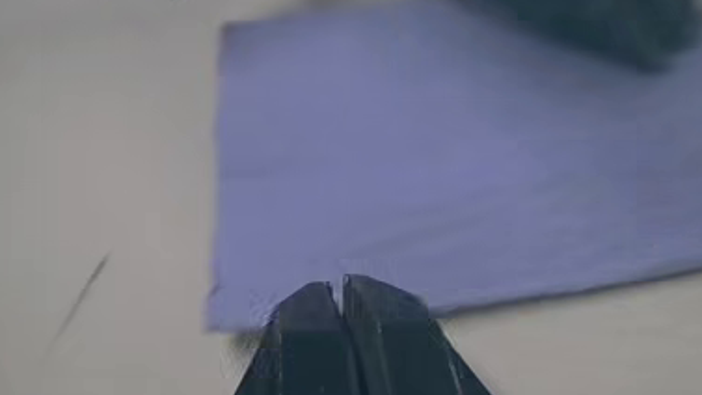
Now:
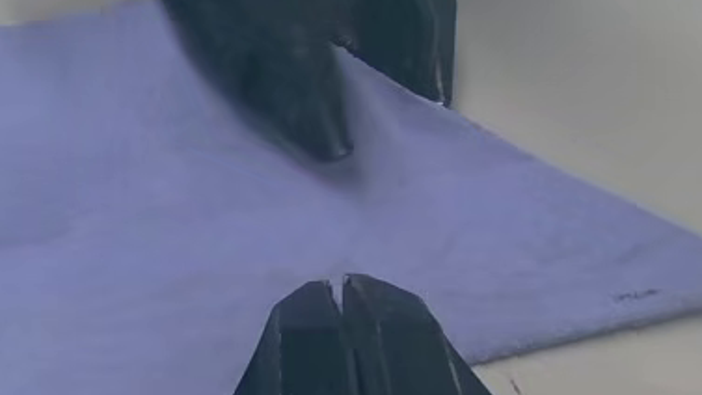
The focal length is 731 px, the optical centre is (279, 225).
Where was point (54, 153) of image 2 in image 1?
[406, 102]
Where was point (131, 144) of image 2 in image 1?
[474, 90]
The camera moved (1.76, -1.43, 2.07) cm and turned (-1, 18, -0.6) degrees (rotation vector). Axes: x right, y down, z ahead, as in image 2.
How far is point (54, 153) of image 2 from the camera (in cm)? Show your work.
Match in image 1: (406, 102)
Lens distortion: small
Corrected for the turn = (406, 102) rotated by (1, -18, 0.6) degrees = (176, 90)
Disparity in x = 176 - 54 = 122 px
Pixels from centre = 176 - 279 = -103 px
Depth = (focal length * move right - pixels from centre * move ahead) / disparity = (731 * 1.76 - (-103) * 2.07) / 122 = (1286.56 - (-213.21)) / 122 = 1499.77 / 122 = 12.3 cm
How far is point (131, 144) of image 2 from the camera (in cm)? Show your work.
Match in image 1: (474, 90)
Lens distortion: small
Corrected for the turn = (474, 90) rotated by (1, -18, 0.6) degrees = (242, 82)
Disparity in x = 242 - 131 = 111 px
Pixels from centre = 242 - 279 = -37 px
Depth = (focal length * move right - pixels from centre * move ahead) / disparity = (731 * 1.76 - (-37) * 2.07) / 111 = (1286.56 - (-76.59)) / 111 = 1363.15 / 111 = 12.3 cm
